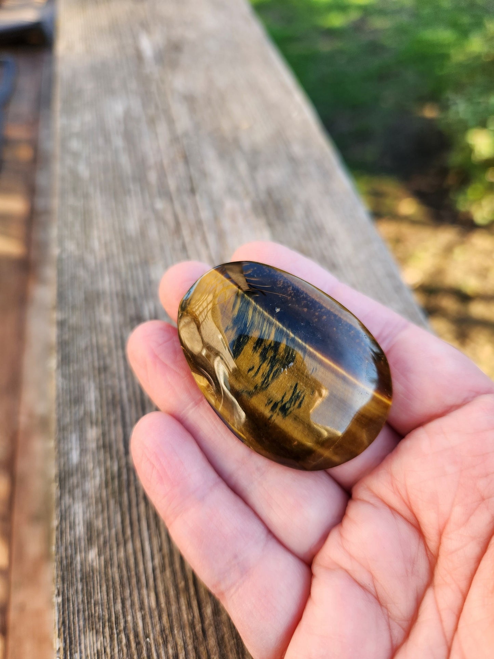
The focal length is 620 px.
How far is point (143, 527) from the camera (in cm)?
14.0
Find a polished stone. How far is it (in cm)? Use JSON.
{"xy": [284, 366], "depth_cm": 13.8}
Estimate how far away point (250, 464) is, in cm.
14.7
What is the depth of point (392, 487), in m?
0.14
